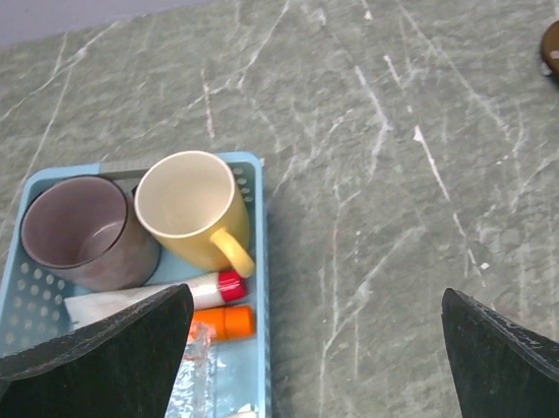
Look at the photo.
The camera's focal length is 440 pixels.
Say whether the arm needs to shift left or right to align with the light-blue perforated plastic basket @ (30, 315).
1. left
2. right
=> 1
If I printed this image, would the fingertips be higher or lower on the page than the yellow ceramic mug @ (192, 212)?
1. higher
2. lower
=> 2
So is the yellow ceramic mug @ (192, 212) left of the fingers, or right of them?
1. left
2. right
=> 1
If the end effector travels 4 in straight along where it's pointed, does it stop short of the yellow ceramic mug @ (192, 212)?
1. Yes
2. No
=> 1
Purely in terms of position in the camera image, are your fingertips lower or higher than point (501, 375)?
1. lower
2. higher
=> 2
